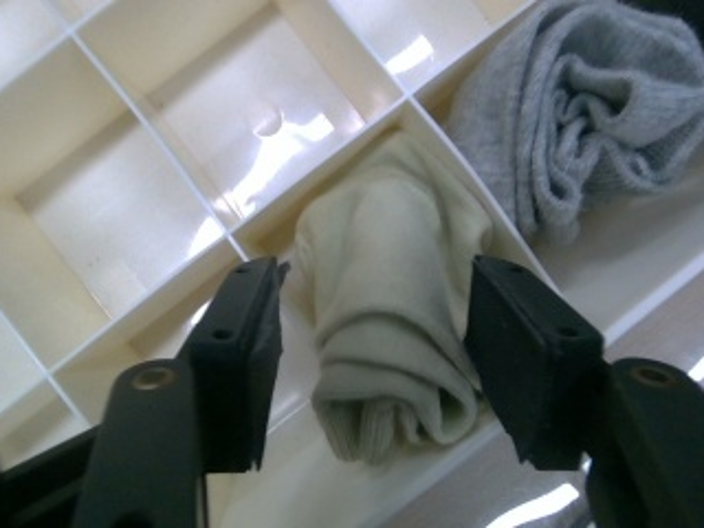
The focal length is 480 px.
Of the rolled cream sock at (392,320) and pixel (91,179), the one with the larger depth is pixel (91,179).
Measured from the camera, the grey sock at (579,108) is 11.2 cm away.
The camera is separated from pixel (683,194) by 12.8 cm.
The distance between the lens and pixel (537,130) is 11.1 cm.
